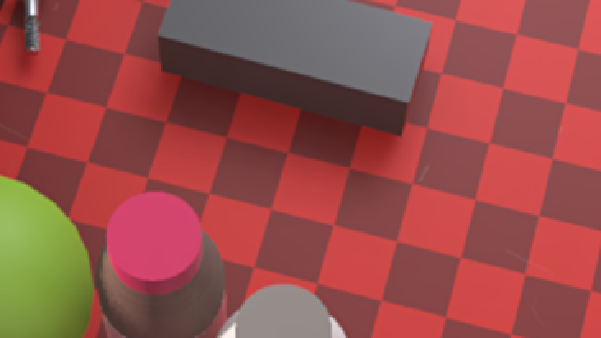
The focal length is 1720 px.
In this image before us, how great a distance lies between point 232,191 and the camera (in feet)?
2.197

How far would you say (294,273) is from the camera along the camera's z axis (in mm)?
656

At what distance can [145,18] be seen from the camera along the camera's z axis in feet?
2.296

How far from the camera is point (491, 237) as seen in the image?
0.665 metres
